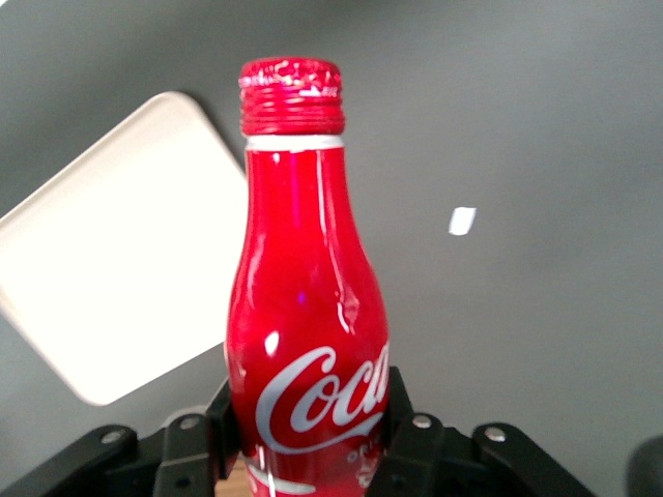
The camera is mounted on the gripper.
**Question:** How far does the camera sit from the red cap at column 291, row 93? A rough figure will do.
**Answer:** Around 9 centimetres

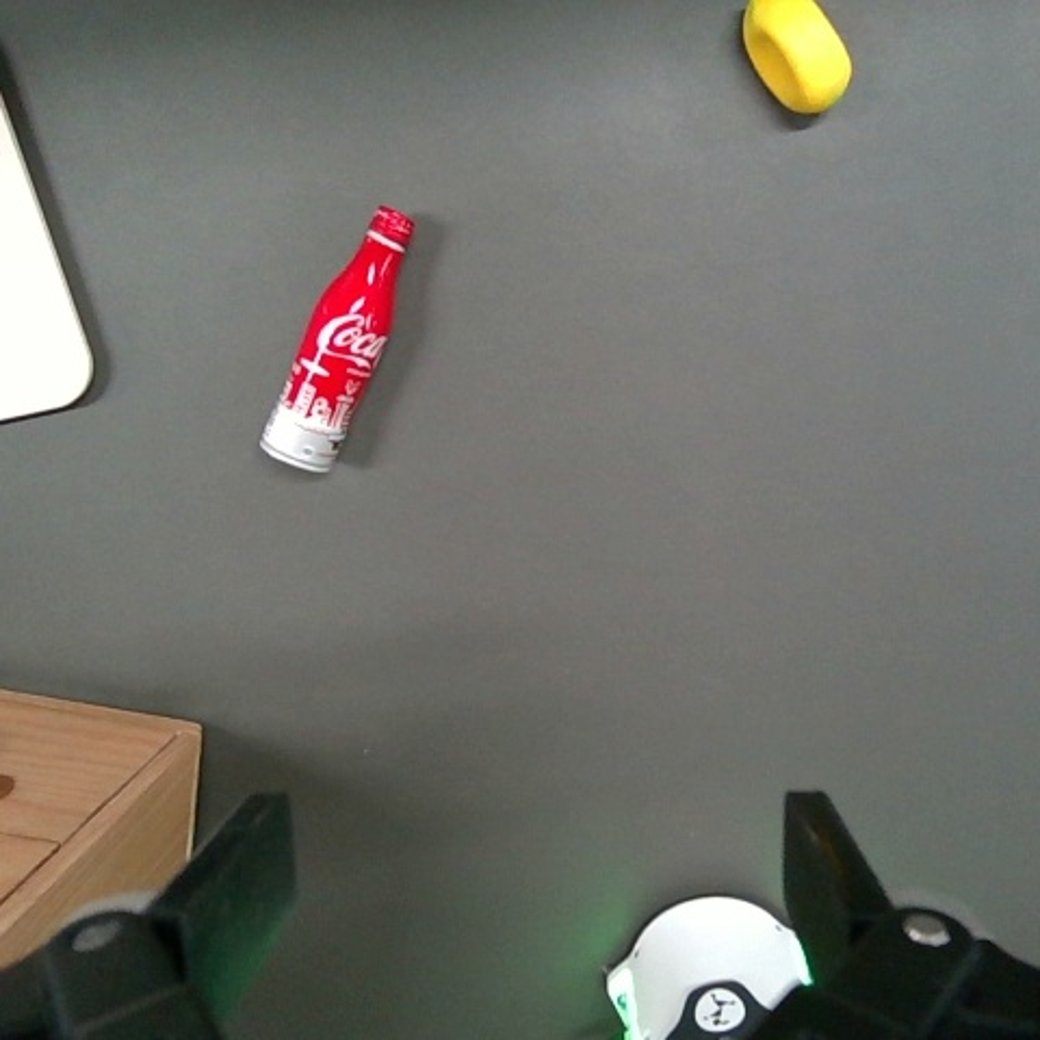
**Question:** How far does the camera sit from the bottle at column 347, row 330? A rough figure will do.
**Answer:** Around 56 centimetres

